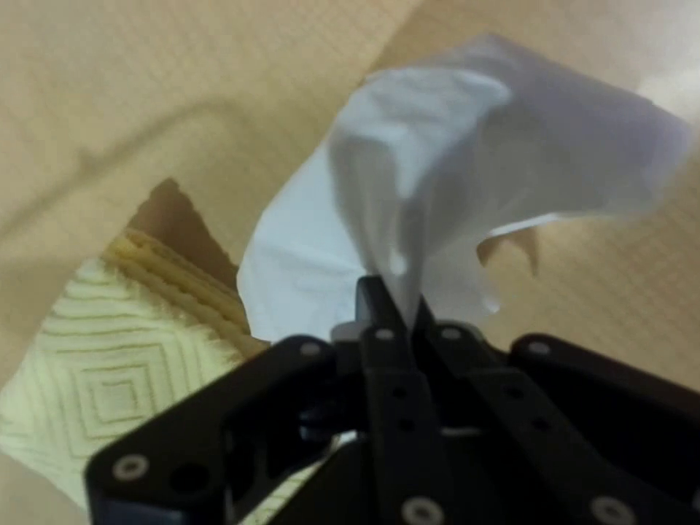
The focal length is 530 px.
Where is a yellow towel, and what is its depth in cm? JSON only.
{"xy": [142, 336], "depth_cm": 28.3}
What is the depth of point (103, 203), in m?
0.330
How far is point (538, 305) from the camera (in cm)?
27.9
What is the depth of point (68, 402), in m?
0.292
